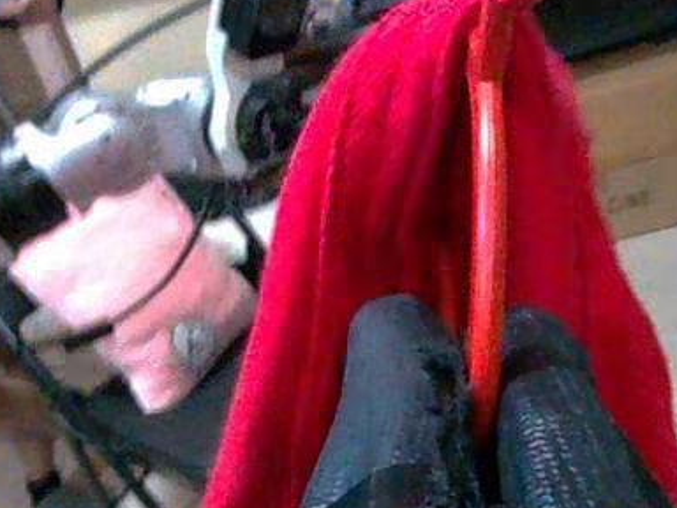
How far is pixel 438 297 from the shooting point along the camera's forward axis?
0.383 ft

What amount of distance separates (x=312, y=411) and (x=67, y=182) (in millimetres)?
333

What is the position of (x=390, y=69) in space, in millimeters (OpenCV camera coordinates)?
(8, -29, 113)

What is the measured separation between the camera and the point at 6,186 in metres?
0.392

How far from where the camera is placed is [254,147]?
432mm

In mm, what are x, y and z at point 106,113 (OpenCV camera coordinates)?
(-125, -76, 402)

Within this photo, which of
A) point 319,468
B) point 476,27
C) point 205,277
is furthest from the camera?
point 205,277

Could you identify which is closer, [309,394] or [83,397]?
[309,394]

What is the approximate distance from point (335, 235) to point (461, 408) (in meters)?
0.052

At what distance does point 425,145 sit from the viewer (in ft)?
0.366

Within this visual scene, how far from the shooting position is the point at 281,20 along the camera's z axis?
0.413 metres

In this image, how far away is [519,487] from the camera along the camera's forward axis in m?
0.062

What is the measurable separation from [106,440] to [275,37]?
2.164 ft

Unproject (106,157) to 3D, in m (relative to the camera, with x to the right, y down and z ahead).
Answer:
(-0.126, -0.052, 0.405)

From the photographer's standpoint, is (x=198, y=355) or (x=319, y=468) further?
(x=198, y=355)

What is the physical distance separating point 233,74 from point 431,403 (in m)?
0.382

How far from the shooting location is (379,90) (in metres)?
0.113

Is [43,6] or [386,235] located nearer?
[386,235]

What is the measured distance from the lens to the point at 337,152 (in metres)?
0.116

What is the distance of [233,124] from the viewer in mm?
428

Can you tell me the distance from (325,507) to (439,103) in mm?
67

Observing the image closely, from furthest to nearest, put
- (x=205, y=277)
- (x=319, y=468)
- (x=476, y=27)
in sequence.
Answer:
(x=205, y=277) → (x=476, y=27) → (x=319, y=468)

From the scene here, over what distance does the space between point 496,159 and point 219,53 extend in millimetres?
362
